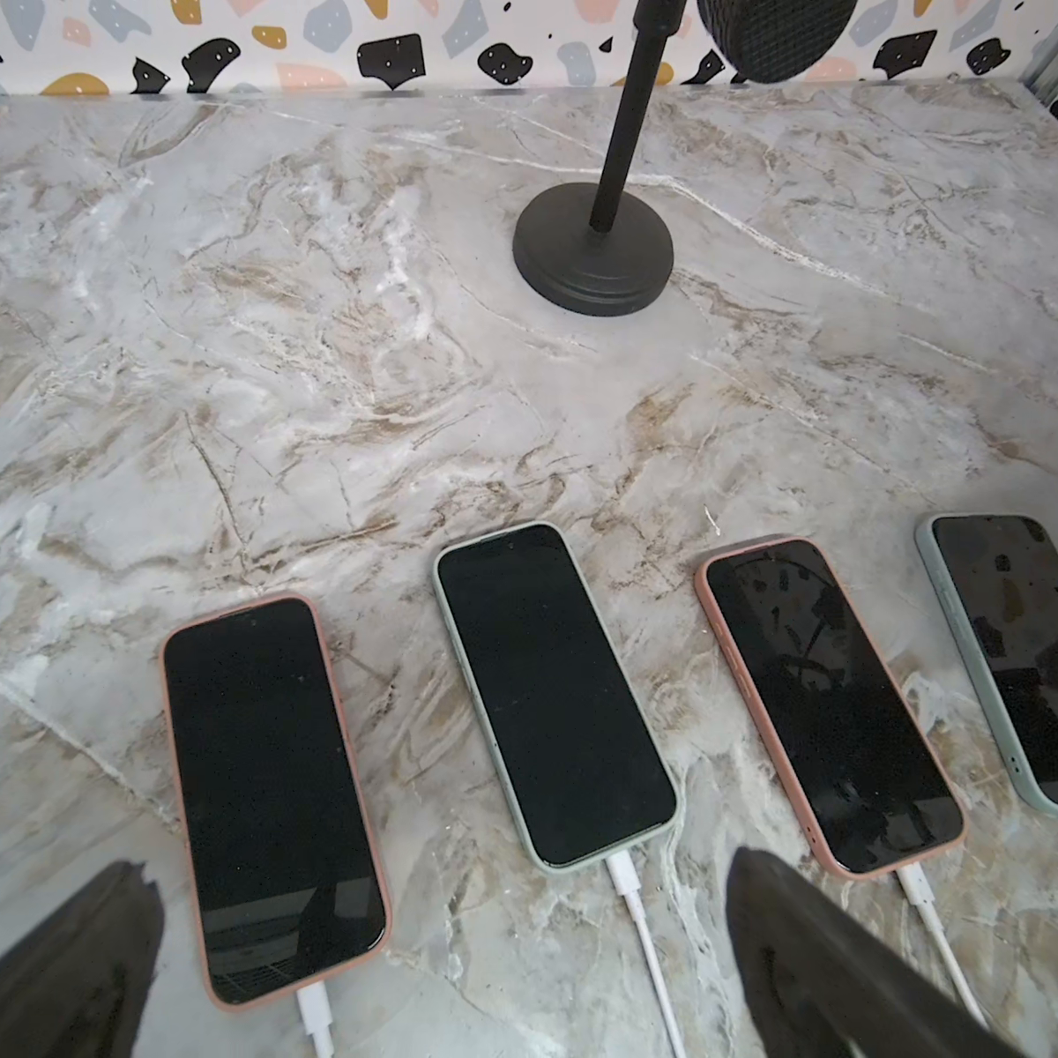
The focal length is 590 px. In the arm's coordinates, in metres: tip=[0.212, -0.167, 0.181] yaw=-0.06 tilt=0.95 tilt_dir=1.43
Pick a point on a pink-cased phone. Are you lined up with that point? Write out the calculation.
Pink-cased phone: at (275, 798)
Spot straight below the gripper: (393, 879)
Error right in the image ≈ -0.051 m
Error up in the image ≈ 0.028 m
Image right, in the arm's axes = (cos(yaw), sin(yaw)) = (cos(-0.06), sin(-0.06)) = (0.998, -0.060)
Image up, in the arm's axes = (-sin(yaw), cos(yaw)) = (0.060, 0.998)
Move = error right * image right + error up * image up = -0.051 * (0.998, -0.060) + 0.028 * (0.060, 0.998) = (-0.049, 0.031) m
Goal = tip + move = (0.212, -0.167) + (-0.049, 0.031) = (0.163, -0.136) m
Length of the move = sqrt((-0.049)^2 + 0.031^2) = 0.058 m
Lined up (within 0.02 m)? 0.058 >= 0.02, so no
